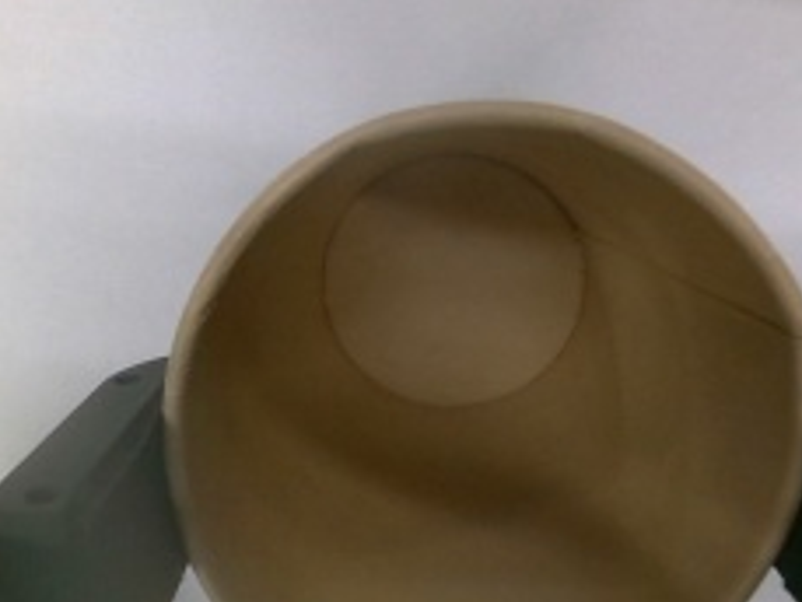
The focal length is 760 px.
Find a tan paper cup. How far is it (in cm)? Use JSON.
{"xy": [492, 390], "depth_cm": 16.2}
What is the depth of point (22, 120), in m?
0.184
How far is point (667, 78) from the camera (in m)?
0.172
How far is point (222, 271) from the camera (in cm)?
6.9
